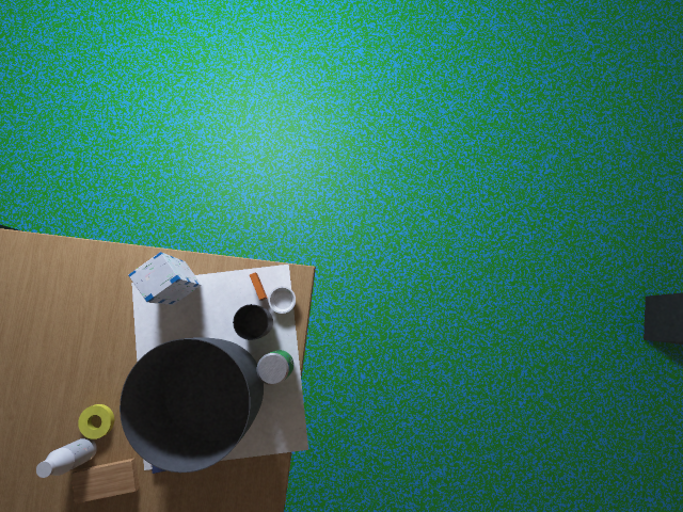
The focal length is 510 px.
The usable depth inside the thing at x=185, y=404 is 21.3 cm.
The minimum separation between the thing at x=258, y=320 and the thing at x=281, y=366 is 3.8 cm.
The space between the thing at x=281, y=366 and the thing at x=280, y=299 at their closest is 8.3 cm.
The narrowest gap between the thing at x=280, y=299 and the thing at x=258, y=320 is 0.9 cm.
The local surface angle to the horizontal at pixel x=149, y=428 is 88°.
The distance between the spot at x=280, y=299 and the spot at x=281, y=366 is 18.8 cm.
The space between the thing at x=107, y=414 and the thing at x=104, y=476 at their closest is 6.0 cm.
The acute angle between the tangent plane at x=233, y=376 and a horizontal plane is 0°.
